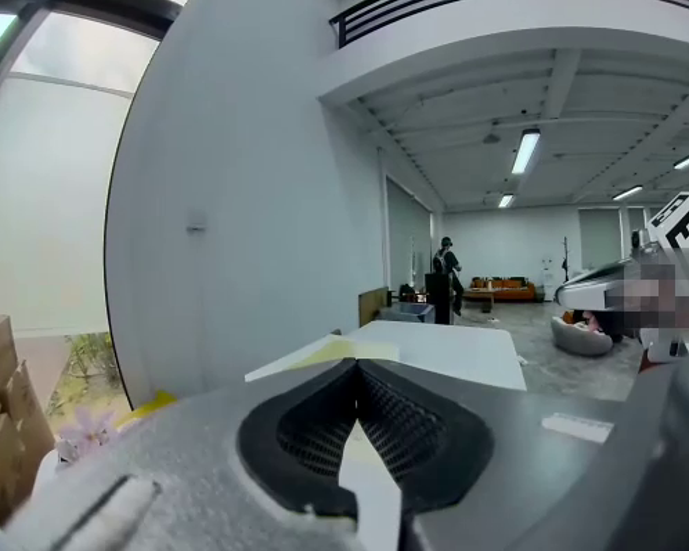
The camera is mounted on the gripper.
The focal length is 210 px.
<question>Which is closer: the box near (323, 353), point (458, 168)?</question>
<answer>The box near (323, 353)</answer>
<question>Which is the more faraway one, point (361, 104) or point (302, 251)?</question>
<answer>Point (361, 104)</answer>
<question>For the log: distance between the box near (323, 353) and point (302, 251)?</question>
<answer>About 89 cm</answer>
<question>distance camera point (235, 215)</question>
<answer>About 95 cm</answer>
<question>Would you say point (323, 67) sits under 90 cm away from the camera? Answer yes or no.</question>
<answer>No</answer>
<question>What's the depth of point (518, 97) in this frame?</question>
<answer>About 126 cm</answer>
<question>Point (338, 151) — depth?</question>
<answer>About 162 cm</answer>
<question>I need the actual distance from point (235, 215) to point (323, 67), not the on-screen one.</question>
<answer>About 157 cm</answer>
